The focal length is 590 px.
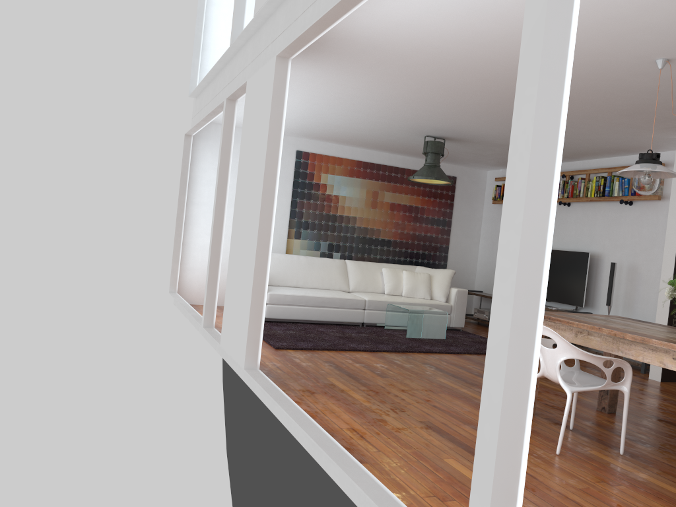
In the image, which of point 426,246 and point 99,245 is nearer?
point 99,245

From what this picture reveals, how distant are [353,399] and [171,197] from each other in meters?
6.23

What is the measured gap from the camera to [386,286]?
317 inches

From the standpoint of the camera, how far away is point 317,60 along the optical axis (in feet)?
15.4

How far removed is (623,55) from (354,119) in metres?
3.38

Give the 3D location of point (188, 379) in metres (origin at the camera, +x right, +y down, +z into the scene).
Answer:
(-2.24, 1.89, 8.76)

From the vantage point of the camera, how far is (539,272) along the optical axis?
1544 millimetres

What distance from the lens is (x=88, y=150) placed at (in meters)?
8.51

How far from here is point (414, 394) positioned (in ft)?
14.4

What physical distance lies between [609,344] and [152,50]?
7670 millimetres

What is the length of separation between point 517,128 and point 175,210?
839 centimetres

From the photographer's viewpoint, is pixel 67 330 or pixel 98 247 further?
pixel 98 247

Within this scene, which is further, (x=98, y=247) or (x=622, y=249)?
(x=98, y=247)

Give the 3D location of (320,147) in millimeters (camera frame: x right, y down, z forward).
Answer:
(-258, -1560, 8622)

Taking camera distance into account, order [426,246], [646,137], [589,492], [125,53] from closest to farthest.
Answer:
[589,492] < [646,137] < [125,53] < [426,246]

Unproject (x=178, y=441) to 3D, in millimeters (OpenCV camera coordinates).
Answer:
(-2225, 2630, 8170)

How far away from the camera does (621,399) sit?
16.4ft

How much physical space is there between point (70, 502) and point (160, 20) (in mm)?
6600

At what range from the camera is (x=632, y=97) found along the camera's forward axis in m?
4.79

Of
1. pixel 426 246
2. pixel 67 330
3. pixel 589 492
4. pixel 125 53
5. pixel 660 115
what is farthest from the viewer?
pixel 426 246

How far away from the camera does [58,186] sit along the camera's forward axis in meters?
8.20

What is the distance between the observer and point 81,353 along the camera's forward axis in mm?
7996

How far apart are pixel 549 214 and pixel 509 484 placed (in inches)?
28.4
